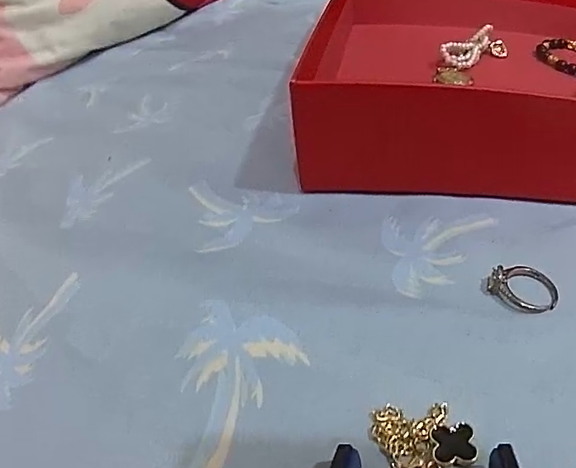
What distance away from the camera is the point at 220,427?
13.6cm

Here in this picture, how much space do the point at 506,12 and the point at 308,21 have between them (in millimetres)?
157

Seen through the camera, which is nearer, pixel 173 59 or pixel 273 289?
pixel 273 289

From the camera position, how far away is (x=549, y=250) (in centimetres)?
17.1

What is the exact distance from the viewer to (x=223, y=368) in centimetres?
15.1

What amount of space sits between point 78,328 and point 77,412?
0.115ft

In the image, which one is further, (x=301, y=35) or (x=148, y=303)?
(x=301, y=35)

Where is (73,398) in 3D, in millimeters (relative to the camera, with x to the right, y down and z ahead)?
(-73, 49, 150)

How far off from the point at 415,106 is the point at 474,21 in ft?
0.797

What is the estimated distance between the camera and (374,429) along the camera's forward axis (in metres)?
0.128

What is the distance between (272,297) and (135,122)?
0.175 metres

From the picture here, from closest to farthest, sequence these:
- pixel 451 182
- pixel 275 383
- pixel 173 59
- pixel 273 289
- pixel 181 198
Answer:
pixel 275 383 → pixel 273 289 → pixel 451 182 → pixel 181 198 → pixel 173 59

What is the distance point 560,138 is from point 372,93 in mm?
74

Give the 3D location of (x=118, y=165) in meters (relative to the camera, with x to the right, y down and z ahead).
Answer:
(-0.089, -0.037, 0.256)

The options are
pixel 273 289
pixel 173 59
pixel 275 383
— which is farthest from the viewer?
pixel 173 59

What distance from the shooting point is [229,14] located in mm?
442

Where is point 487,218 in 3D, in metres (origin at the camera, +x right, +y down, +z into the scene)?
(0.077, -0.007, 0.188)

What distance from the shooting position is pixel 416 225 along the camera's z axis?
0.190m

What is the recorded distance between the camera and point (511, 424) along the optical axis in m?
0.122

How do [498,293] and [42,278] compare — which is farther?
[42,278]

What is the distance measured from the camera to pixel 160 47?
0.403 m

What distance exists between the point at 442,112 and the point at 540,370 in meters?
0.098

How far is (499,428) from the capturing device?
121mm
